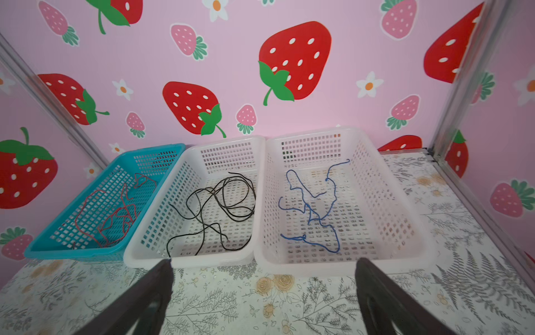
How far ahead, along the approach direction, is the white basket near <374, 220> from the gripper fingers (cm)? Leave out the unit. 23.3
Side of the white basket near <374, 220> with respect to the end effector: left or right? right
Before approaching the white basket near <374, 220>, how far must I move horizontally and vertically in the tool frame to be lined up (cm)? right 23.2; down 18.7
